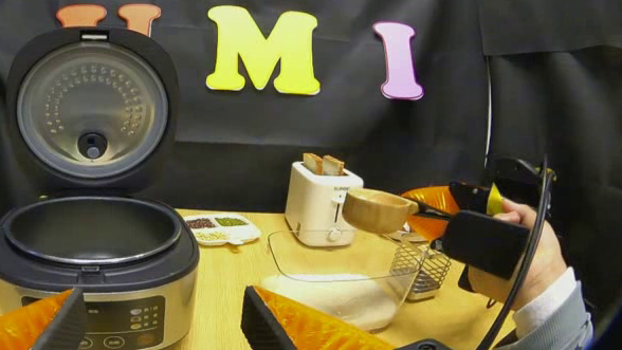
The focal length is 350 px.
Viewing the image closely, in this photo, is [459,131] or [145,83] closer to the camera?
[145,83]

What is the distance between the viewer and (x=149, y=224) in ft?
1.203

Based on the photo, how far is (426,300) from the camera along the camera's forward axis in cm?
49.7

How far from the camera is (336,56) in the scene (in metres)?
0.953

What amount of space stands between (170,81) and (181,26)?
0.559 meters

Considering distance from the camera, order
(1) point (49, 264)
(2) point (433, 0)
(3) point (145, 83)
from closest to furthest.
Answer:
(1) point (49, 264), (3) point (145, 83), (2) point (433, 0)

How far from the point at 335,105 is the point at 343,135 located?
10.3 centimetres

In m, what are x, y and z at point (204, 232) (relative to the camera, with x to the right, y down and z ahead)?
(-0.211, 0.136, 0.661)

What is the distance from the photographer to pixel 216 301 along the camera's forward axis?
1.430 feet

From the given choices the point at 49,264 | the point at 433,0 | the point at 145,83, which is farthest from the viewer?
the point at 433,0

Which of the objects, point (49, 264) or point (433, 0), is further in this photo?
point (433, 0)

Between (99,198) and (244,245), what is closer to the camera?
(99,198)

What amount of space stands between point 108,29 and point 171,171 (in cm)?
60.7

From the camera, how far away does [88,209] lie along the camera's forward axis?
13.90 inches

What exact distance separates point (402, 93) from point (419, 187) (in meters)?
0.323

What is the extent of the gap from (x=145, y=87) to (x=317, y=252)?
479 millimetres

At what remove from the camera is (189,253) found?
300mm

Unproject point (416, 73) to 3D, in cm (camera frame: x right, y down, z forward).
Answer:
(36.3, -34.5, 101.7)

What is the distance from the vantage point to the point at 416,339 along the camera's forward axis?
15.31 inches

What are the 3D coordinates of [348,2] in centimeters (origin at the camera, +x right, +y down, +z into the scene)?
(16.4, -58.2, 92.9)

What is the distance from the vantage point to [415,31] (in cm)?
99.6

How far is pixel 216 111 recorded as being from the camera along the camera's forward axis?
0.863 m

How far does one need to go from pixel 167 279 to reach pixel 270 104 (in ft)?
2.409
